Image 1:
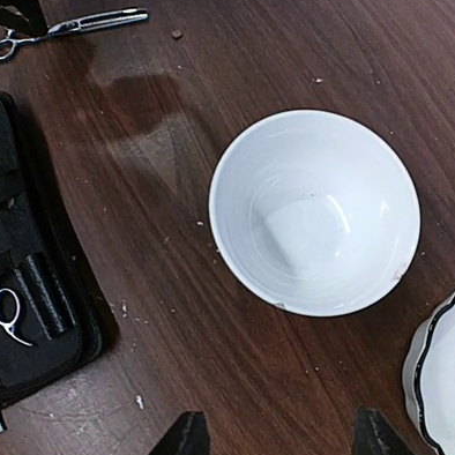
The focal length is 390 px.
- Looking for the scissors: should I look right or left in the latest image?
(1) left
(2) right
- (1) left
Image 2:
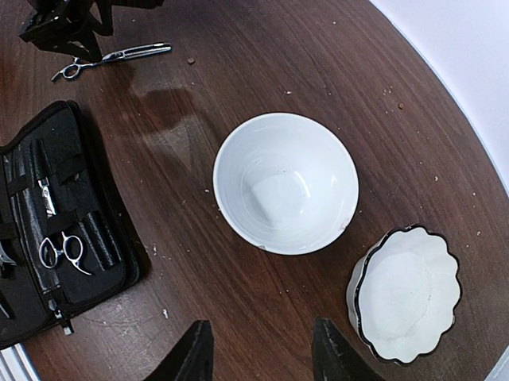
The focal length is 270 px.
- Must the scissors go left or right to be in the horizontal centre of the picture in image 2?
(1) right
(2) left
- (1) right
